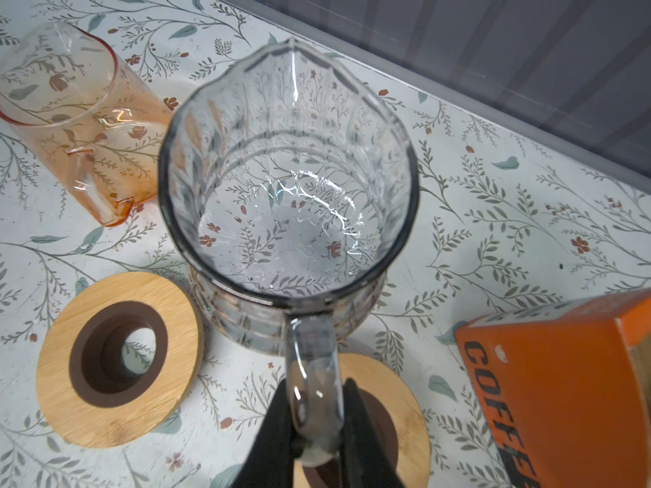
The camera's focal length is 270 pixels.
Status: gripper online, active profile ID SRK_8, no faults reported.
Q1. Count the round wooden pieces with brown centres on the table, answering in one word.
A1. Two

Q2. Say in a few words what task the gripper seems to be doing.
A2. Holding a glass vessel by its handle

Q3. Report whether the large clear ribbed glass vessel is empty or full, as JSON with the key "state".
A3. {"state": "empty"}

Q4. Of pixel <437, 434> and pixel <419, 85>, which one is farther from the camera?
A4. pixel <419, 85>

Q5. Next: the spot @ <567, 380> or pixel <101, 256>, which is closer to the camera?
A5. the spot @ <567, 380>

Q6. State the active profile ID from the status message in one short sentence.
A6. The active profile ID is SRK_8.

